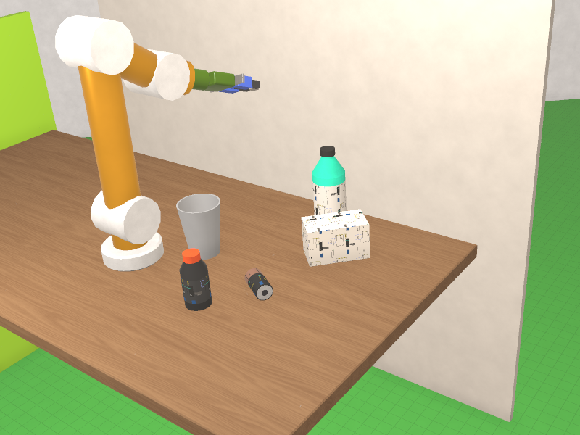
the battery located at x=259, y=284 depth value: 4 feet.
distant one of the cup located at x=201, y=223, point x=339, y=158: Point x=339, y=158.
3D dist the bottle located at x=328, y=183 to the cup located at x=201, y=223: 1 foot.
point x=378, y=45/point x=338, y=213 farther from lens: Point x=378, y=45.
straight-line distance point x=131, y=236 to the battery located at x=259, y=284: 1 foot.
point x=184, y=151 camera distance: 7 feet.
